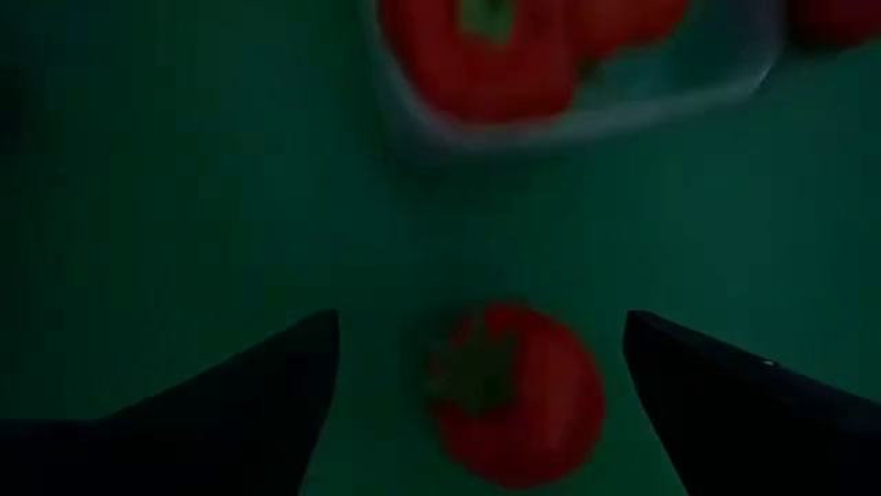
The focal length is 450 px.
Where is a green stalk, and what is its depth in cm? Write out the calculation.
Pixel: (475, 372)
Endpoints: (462, 407), (491, 338)
Apparent span = √((491 − 462)² + (407 − 338)²) = 75 px
Physical span ≈ 2.6 cm
Depth = focal length × physical span / apparent span = 450 × 2.6 / 75 = 15.6 cm
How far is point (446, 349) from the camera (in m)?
0.173
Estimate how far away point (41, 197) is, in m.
0.172
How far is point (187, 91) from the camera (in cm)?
18.7
